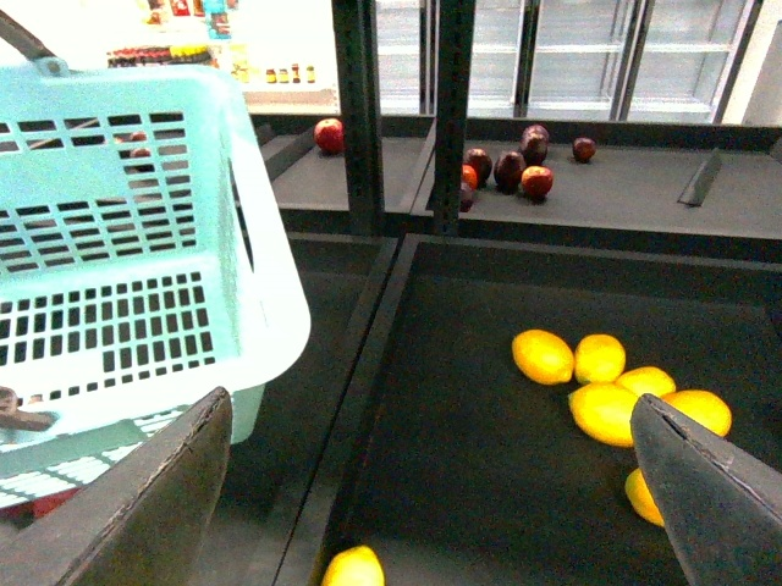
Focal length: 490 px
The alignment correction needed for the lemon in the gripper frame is 4 cm to the left and 35 cm down.
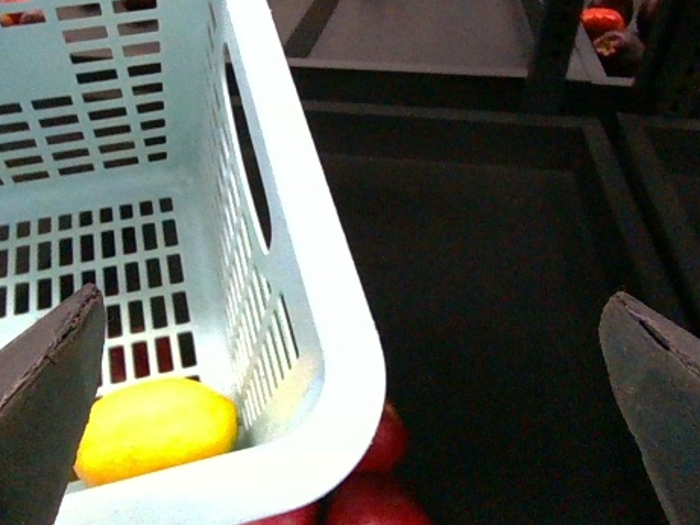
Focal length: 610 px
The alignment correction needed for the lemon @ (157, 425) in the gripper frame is 8 cm to the left and 18 cm down.
